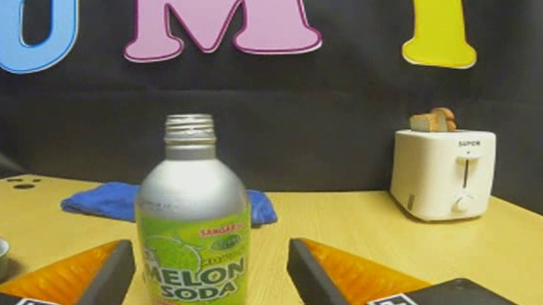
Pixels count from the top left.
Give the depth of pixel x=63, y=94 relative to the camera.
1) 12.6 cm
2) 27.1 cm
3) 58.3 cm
3)
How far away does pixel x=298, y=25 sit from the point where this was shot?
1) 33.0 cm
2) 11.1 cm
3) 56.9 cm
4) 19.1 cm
3)
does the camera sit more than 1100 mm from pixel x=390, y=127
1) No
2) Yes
1)
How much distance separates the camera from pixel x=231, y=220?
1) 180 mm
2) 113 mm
1)
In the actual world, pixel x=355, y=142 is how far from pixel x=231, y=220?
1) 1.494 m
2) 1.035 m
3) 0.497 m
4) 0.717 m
3)
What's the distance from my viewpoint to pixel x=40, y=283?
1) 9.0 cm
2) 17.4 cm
1)
